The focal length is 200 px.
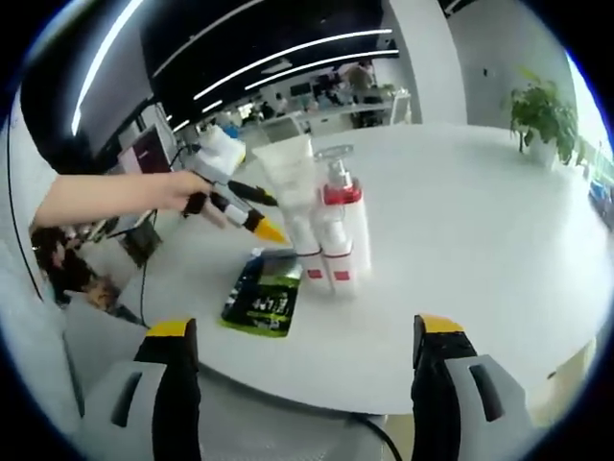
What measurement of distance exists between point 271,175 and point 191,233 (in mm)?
464

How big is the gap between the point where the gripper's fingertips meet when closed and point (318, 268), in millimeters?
90

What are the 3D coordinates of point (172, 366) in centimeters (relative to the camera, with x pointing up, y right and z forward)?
(-5.4, -5.2, 5.5)

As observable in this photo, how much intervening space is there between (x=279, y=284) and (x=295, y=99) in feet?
14.294

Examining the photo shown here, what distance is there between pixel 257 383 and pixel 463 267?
0.296 metres

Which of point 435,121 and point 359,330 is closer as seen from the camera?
point 359,330

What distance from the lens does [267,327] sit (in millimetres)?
238

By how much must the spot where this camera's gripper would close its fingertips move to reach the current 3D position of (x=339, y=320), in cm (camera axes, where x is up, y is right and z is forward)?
(-4.9, 3.0, 9.4)

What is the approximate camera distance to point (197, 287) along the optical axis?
1.123ft

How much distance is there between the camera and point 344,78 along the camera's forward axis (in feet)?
10.514

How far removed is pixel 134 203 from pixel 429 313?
0.428 metres

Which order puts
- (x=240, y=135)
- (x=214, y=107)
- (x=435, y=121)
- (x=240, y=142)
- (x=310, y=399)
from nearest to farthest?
(x=310, y=399)
(x=240, y=142)
(x=435, y=121)
(x=240, y=135)
(x=214, y=107)

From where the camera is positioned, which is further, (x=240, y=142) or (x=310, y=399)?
(x=240, y=142)

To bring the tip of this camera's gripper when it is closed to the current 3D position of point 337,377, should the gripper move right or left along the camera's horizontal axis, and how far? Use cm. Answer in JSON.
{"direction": "right", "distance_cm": 2.2}

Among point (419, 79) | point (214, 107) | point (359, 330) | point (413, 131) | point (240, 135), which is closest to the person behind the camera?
point (359, 330)

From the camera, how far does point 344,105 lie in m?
2.852

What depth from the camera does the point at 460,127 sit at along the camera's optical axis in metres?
0.719

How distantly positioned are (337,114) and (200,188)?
234.5 cm

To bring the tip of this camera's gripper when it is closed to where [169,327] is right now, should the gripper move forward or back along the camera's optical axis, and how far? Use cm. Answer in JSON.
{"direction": "back", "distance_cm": 4.5}

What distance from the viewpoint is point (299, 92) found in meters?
3.566

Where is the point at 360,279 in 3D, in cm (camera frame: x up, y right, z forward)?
(-6.3, 7.4, 25.5)

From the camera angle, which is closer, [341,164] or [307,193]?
[341,164]

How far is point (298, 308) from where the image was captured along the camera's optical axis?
0.823 ft

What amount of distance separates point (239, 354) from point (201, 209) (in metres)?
0.242

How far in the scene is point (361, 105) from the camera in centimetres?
245.0

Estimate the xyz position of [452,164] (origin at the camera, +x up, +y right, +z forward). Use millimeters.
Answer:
(185, 411, 432)

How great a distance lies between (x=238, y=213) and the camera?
27.8 centimetres
